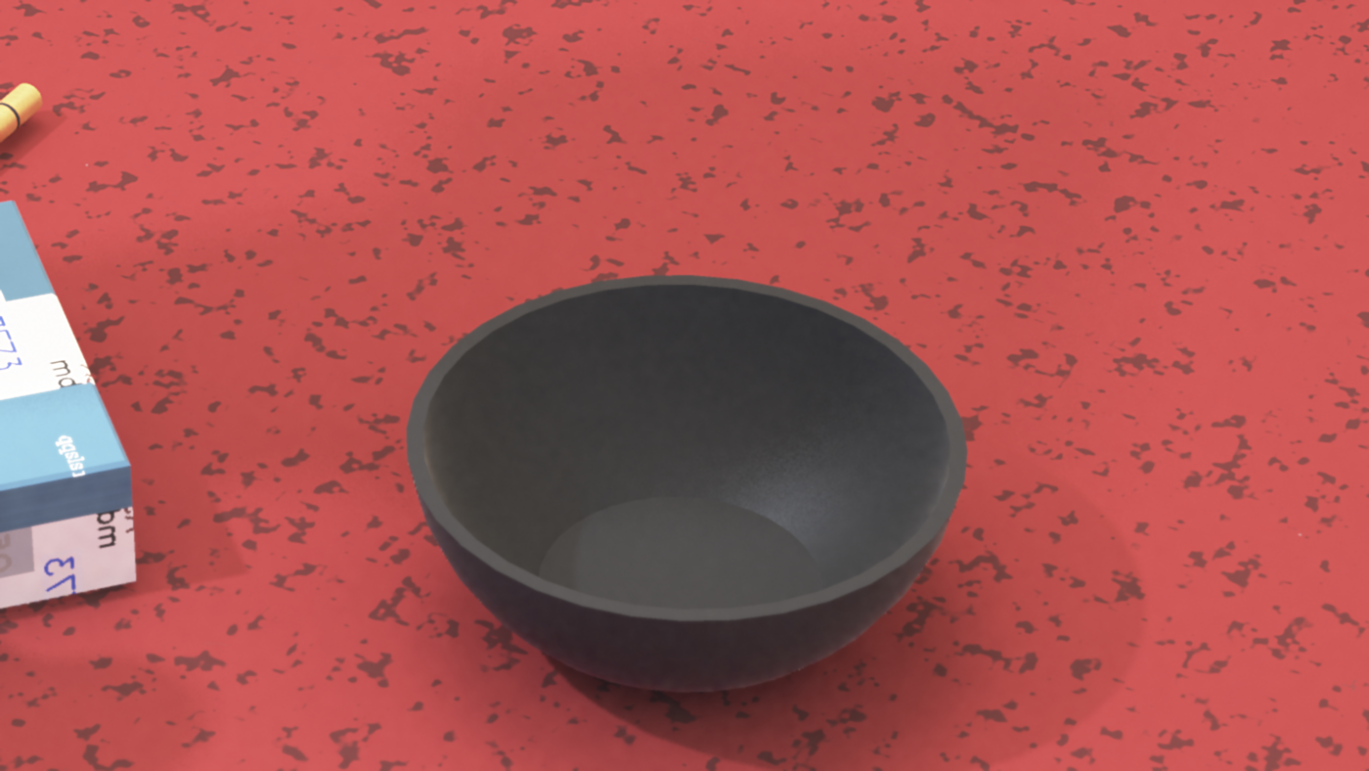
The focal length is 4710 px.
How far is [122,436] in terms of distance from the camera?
882 millimetres

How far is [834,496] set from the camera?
2.814 feet

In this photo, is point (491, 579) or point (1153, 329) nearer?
point (491, 579)

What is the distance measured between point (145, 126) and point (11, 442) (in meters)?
0.145

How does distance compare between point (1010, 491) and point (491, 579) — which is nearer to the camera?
point (491, 579)

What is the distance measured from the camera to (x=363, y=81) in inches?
38.60

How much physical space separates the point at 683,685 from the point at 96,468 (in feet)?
0.368

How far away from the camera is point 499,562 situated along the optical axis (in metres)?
0.798

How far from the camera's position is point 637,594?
84.5 cm

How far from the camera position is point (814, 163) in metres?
0.962

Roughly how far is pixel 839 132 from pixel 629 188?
0.159ft

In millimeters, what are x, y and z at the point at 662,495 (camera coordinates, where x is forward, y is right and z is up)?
(867, -4, -20)

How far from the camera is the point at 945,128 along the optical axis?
974 millimetres

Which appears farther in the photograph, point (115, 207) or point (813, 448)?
point (115, 207)

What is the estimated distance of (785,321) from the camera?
86.2 cm

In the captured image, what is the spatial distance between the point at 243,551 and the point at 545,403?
61 millimetres

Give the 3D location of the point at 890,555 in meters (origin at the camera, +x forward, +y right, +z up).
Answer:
(0.838, 0.037, -0.030)
